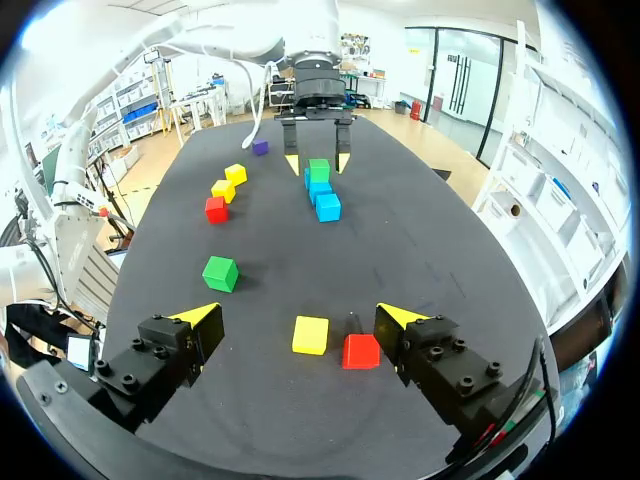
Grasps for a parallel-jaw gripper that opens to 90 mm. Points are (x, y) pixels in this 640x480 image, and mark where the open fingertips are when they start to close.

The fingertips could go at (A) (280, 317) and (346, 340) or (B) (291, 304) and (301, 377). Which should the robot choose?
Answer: B

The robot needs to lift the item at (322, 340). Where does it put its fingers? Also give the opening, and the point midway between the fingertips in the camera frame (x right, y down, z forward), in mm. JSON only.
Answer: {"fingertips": [[284, 336], [335, 341]], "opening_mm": 51, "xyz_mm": [3, 106, 192]}

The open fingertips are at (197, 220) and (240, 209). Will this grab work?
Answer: Yes

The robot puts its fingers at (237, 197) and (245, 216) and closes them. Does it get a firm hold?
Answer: No

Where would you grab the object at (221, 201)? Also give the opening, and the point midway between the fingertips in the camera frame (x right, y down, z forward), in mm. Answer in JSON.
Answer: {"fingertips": [[204, 216], [234, 210]], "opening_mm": 52, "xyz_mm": [-141, -31, 320]}

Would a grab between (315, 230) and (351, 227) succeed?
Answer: No

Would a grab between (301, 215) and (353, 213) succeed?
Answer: Yes

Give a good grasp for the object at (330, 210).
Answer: [[310, 213], [343, 210]]

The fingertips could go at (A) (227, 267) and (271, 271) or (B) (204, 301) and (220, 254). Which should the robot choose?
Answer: B

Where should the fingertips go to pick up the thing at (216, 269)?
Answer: [[203, 297], [231, 257]]

